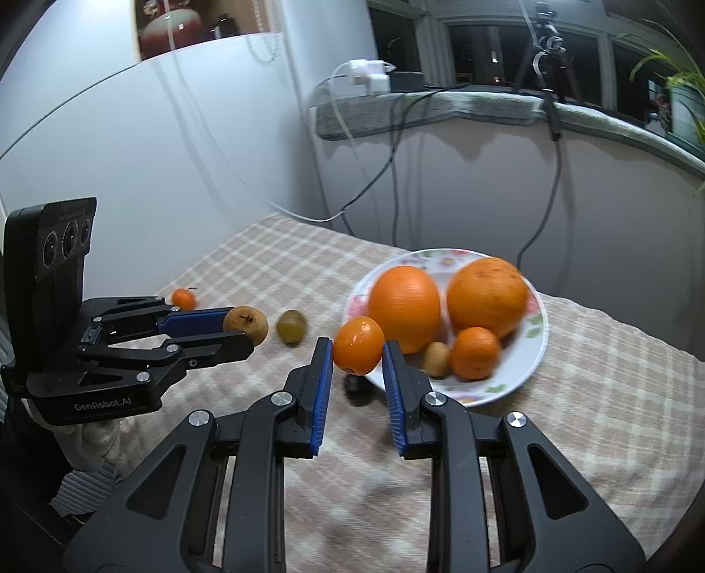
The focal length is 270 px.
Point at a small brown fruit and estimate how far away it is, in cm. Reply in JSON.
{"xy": [246, 319], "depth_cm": 15.3}
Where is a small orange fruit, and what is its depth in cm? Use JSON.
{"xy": [358, 343], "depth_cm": 11.8}
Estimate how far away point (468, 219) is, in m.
0.43
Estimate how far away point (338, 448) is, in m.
0.17
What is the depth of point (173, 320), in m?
0.15
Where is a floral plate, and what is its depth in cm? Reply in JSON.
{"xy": [525, 347], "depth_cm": 18.1}
